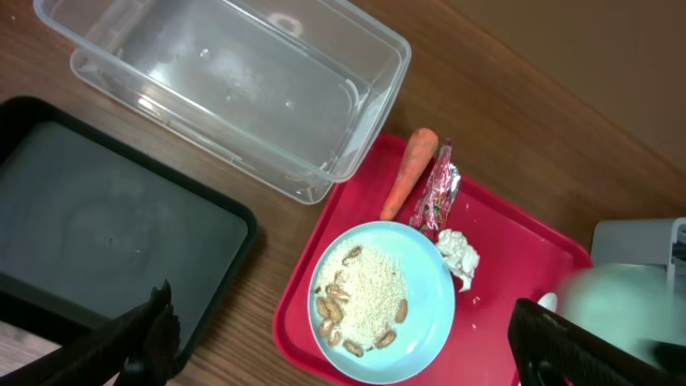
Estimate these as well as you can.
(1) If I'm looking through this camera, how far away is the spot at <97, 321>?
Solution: 346mm
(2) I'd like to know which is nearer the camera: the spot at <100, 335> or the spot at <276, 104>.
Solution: The spot at <100, 335>
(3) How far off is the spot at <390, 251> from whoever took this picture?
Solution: 431mm
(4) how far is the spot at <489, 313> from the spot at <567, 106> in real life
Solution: 369mm
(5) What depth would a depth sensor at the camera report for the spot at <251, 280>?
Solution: 394mm
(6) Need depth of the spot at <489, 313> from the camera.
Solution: 461mm
